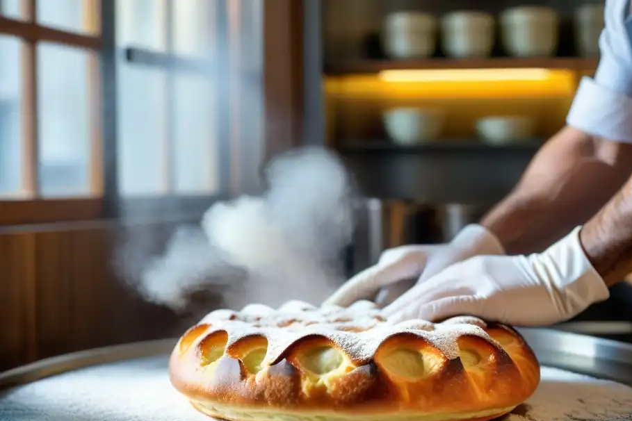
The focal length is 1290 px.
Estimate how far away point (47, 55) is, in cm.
172.7
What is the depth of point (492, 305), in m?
1.235
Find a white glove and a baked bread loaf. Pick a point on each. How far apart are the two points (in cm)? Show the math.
White glove: at (509, 289), depth ~ 125.1 cm
Baked bread loaf: at (352, 369), depth ~ 108.5 cm
Gap in the image plane ~ 16.6 cm
Depth gap = 125.1 - 108.5 = 16.6 cm
Straight-line distance = sqrt(gap in the image plane**2 + depth gap**2) = sqrt(16.6**2 + 16.6**2) = 23.5 cm
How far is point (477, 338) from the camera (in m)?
1.132
